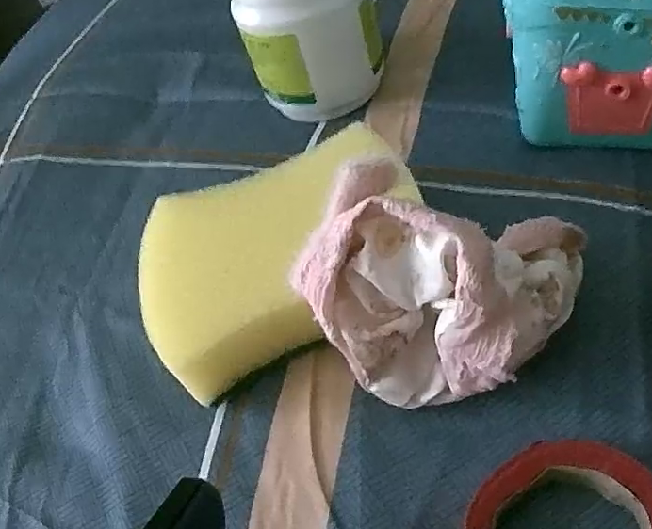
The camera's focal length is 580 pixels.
- distance from camera to the surface at (317, 74): 23.7 centimetres.
- range to the surface at (527, 184): 21.1 centimetres.
- depth to the surface at (450, 325): 13.3 centimetres.
- point-to-point distance the surface at (527, 184)–the surface at (362, 421): 10.9 centimetres.
